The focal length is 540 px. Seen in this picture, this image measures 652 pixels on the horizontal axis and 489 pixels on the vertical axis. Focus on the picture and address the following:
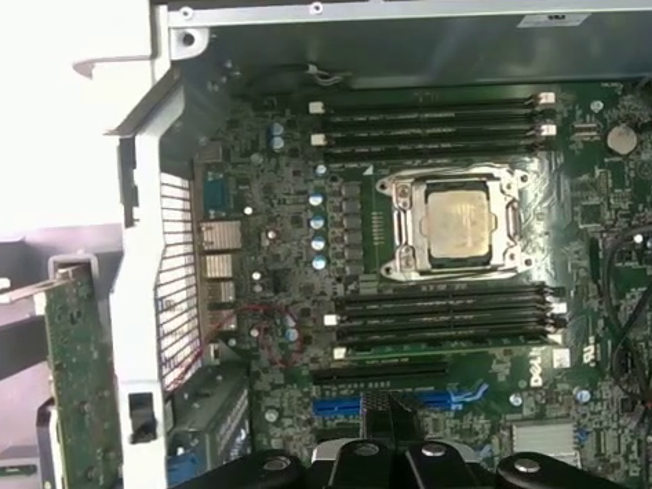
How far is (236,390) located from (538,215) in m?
0.223

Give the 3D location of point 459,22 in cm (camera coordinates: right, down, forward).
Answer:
(5.6, -9.3, 22.3)

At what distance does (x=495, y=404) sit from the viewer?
35.8cm

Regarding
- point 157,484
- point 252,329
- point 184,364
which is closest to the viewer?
point 157,484

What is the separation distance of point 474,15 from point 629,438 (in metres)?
0.307

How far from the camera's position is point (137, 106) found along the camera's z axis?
215 mm

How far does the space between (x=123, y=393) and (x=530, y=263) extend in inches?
10.17

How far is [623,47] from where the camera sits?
0.911ft

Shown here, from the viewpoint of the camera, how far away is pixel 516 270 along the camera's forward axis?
353 millimetres

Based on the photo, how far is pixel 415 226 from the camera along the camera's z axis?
351 mm

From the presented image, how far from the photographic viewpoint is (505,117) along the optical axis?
348 mm

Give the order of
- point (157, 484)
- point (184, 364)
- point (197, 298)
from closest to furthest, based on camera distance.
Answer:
1. point (157, 484)
2. point (184, 364)
3. point (197, 298)

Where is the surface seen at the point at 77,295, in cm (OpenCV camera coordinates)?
(-14.5, 3.0, 32.9)

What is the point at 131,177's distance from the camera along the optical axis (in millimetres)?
228

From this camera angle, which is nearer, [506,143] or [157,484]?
[157,484]

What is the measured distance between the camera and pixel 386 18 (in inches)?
8.16

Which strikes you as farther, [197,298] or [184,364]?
[197,298]

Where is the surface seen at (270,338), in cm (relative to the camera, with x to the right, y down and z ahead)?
(-3.6, 6.2, 36.3)

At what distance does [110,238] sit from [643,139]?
36.8 centimetres

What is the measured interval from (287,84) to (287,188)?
66 millimetres

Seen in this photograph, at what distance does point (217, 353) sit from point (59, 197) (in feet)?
0.524

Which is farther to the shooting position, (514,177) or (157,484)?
(514,177)

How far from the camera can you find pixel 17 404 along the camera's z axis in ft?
1.267
